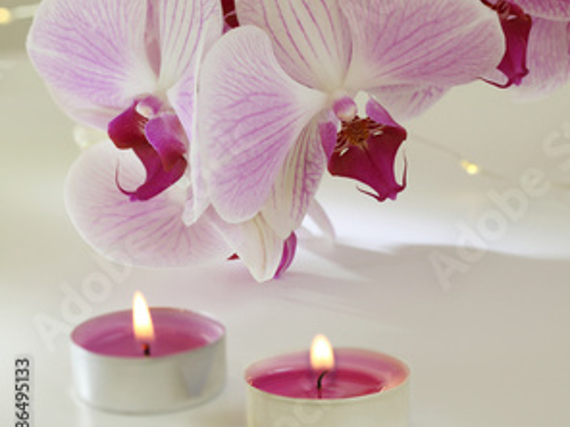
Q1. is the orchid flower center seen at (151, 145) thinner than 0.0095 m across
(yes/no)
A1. no

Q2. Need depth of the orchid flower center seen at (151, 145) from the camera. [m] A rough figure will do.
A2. 0.49

